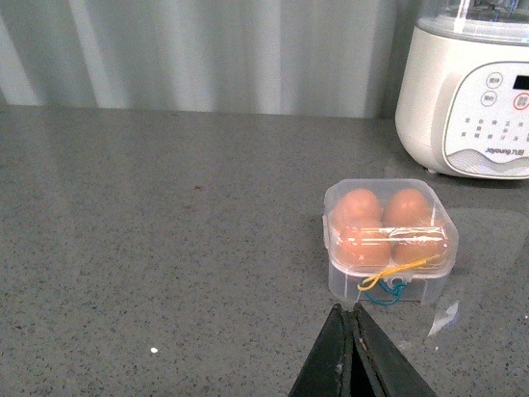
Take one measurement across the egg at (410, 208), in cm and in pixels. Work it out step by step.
True span ≈ 3.8 cm
Edges: (385, 208), (431, 208)
Span in pixels = 431 - 385 = 46 px
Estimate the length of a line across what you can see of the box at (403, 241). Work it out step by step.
True span ≈ 10.0 cm
Edges: (324, 241), (458, 241)
Span in pixels = 458 - 324 = 134 px
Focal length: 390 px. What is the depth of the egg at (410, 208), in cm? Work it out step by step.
Distance from the camera = focal length * true span / span in pixels = 390 * 3.8 / 46 = 32.2 cm
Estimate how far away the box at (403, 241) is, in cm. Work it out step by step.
Distance from the camera = focal length * true span / span in pixels = 390 * 10.0 / 134 = 29.1 cm
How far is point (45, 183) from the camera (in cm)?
44.4
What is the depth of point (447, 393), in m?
0.244
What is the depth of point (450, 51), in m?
0.420
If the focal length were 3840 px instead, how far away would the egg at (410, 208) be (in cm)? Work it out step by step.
Distance from the camera = focal length * true span / span in pixels = 3840 * 3.8 / 46 = 317.2 cm
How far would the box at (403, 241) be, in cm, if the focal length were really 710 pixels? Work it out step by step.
Distance from the camera = focal length * true span / span in pixels = 710 * 10.0 / 134 = 53.0 cm
